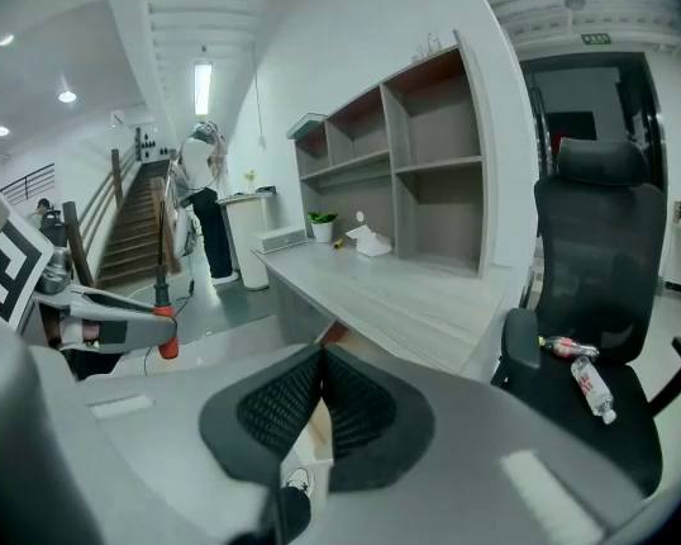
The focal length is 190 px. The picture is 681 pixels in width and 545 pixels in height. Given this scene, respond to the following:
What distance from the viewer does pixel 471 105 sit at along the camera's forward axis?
13.64 inches

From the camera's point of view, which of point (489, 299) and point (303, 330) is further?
point (303, 330)

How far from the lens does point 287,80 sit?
884mm

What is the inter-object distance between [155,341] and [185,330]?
1191 mm

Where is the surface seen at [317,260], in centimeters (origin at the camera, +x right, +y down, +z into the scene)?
(-8.2, -4.2, 66.9)

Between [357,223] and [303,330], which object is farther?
[303,330]

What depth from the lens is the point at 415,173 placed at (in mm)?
523

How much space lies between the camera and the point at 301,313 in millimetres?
1150

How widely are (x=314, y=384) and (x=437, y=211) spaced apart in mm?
615

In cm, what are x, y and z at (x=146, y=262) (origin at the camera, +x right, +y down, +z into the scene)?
(-283.4, -5.2, 202.7)

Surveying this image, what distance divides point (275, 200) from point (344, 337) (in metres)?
1.514

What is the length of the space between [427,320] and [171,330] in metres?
0.348

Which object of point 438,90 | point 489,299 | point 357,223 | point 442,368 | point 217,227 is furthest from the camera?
point 217,227

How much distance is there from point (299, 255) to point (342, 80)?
0.806 meters

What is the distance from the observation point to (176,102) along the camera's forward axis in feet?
5.612

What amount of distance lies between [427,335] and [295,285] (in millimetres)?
333

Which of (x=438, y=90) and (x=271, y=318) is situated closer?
(x=438, y=90)

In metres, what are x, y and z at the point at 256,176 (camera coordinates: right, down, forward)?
(-0.920, -1.040, 1.820)

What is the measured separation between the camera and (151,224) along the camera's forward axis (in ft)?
7.547

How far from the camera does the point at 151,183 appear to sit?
1.577 meters

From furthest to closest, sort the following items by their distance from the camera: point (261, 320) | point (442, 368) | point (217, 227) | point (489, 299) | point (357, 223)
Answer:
point (217, 227) > point (261, 320) > point (357, 223) > point (489, 299) > point (442, 368)

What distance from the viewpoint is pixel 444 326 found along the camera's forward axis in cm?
29.3

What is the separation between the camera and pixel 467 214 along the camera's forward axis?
491 mm
